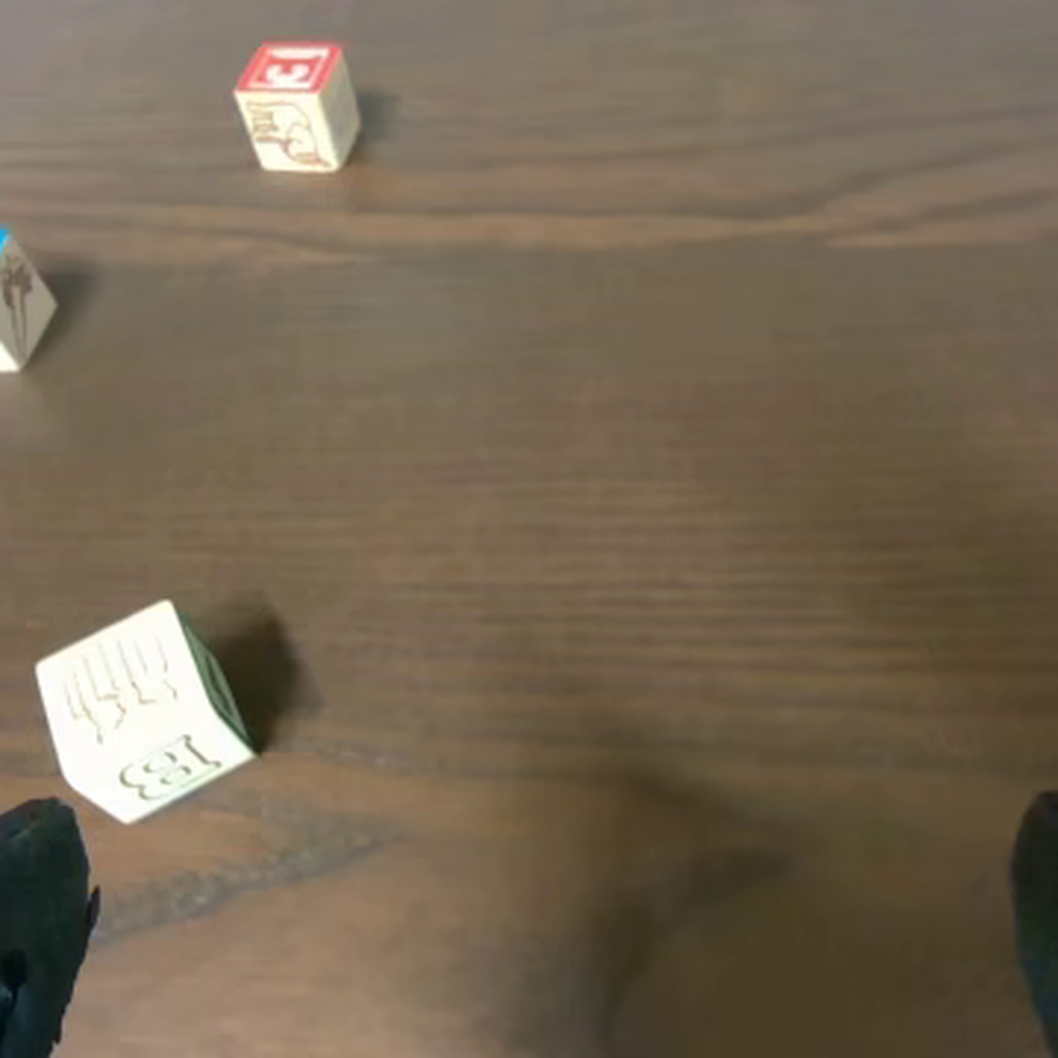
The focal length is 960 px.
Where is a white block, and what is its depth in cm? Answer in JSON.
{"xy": [298, 104], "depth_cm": 31.1}
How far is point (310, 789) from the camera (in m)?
0.209
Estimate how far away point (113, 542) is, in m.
0.250
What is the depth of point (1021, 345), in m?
0.260
